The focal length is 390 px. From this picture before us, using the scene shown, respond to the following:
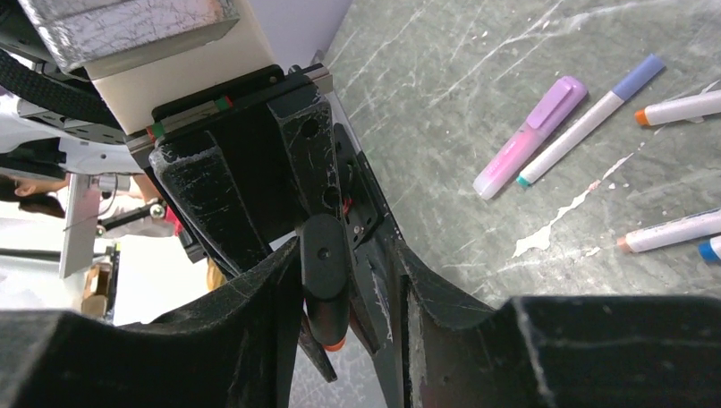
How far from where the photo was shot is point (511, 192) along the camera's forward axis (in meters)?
0.335

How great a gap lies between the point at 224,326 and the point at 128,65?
86 mm

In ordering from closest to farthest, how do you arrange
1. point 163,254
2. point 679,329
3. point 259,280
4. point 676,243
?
point 679,329 → point 259,280 → point 676,243 → point 163,254

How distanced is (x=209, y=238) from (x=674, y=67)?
296mm

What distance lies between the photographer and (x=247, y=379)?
8.9 cm

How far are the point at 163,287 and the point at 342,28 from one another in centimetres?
281.9

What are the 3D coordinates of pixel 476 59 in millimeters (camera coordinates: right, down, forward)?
(117, -146, 389)

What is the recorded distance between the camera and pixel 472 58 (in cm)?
39.2

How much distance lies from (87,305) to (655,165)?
3.281 metres

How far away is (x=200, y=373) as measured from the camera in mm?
65

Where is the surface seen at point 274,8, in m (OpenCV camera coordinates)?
(-0.141, -0.320, 0.628)

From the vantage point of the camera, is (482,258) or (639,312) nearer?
(639,312)

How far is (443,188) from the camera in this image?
40.3cm

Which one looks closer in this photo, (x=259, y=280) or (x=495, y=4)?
(x=259, y=280)

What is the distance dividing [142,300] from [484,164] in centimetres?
304.8

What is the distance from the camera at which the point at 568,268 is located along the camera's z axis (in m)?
0.285

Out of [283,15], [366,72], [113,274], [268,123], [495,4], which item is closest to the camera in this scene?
[268,123]

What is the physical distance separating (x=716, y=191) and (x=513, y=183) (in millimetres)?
135

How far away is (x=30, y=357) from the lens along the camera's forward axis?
0.121ft

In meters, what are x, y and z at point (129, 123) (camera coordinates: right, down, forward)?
(-0.079, -0.028, 0.132)

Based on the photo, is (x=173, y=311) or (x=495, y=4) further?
(x=495, y=4)

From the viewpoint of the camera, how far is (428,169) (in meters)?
0.424

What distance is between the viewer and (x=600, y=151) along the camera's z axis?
0.277 m
